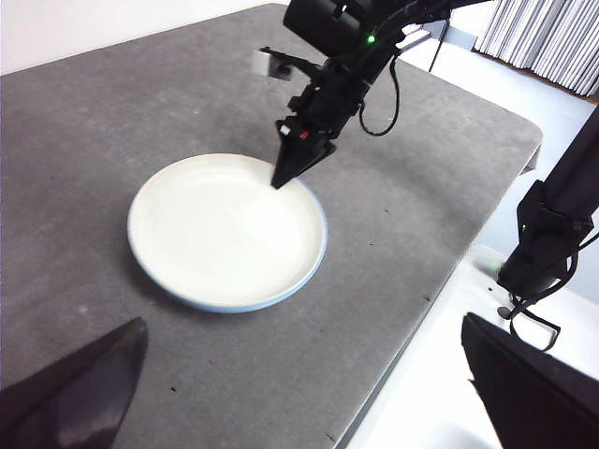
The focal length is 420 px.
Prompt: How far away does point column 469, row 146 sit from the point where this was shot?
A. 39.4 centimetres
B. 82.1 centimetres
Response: B

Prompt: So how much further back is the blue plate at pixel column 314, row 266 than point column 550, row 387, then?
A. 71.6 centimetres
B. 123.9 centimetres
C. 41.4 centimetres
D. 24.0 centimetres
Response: C

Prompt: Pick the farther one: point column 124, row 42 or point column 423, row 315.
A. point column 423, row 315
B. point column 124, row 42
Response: B

